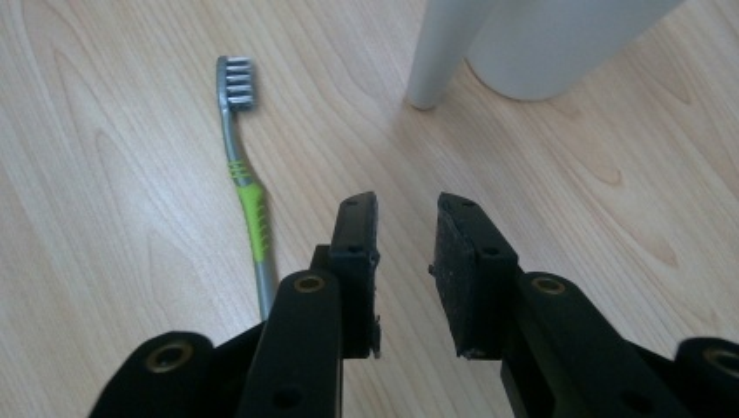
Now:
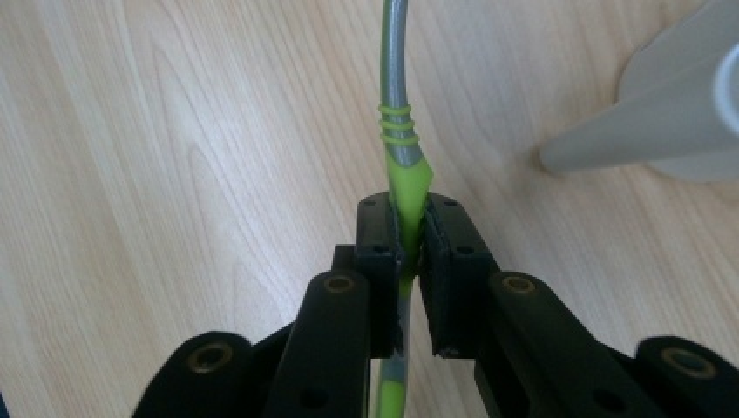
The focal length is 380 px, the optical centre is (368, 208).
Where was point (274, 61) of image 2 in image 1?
[169, 51]
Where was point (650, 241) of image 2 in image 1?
[516, 155]
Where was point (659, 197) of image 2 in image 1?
[515, 119]
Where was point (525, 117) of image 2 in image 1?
[392, 69]
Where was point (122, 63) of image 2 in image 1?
[24, 68]
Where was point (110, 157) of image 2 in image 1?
[17, 152]
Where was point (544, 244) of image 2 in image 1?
[428, 171]
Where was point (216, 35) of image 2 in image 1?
[114, 36]
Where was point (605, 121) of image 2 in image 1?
[423, 31]
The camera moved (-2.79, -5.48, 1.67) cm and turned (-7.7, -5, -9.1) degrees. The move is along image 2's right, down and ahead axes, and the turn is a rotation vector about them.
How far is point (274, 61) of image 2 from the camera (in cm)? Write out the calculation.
In image 1: (169, 51)
Lens distortion: small
Without the rotation = (169, 51) rotated by (7.7, 5, 9.1) degrees = (229, -34)
Shift in y = -34 - 61 = -95 px
Pixels from centre = -34 - 208 = -242 px
Depth = (focal length · move down - pixels from centre · move ahead) / shift = (380 · (-5.48) - (-242) · 1.67) / (-95) = (-2082.4 - (-404.14)) / (-95) = -1678.26 / (-95) = 17.7 cm
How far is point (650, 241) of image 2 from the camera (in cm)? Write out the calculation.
In image 1: (516, 155)
Lens distortion: small
Without the rotation = (516, 155) rotated by (7.7, 5, 9.1) degrees = (571, 127)
Shift in y = 127 - 241 = -114 px
Pixels from centre = 127 - 208 = -81 px
Depth = (focal length · move down - pixels from centre · move ahead) / shift = (380 · (-5.48) - (-81) · 1.67) / (-114) = (-2082.4 - (-135.27)) / (-114) = -1947.13 / (-114) = 17.1 cm
